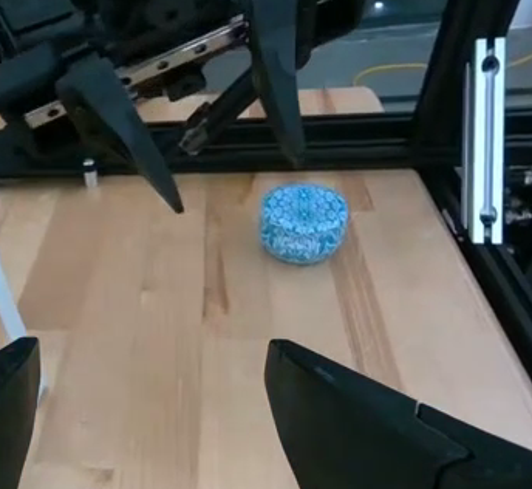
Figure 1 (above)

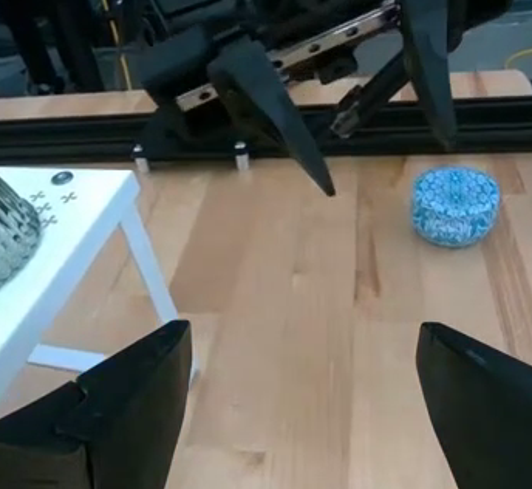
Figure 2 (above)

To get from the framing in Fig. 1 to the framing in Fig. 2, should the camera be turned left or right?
left

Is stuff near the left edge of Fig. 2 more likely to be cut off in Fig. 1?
yes

